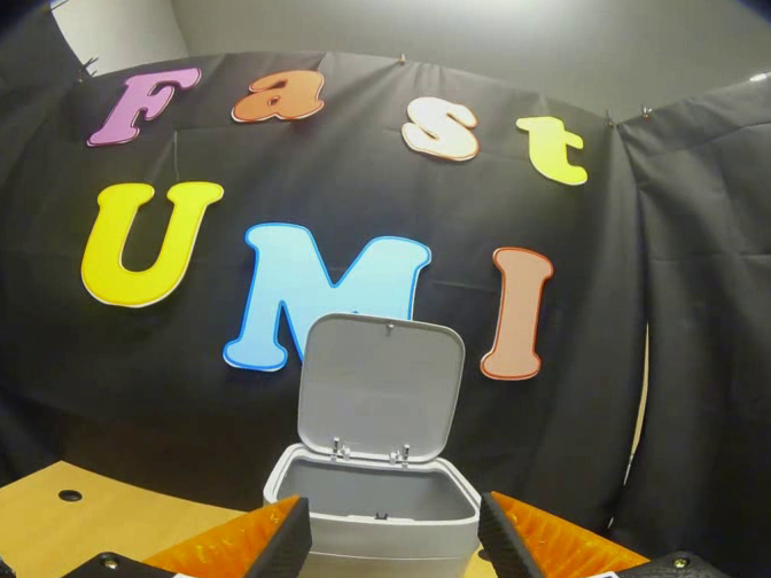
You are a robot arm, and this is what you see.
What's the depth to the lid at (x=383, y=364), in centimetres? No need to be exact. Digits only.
45
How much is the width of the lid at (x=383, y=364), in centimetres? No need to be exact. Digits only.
20
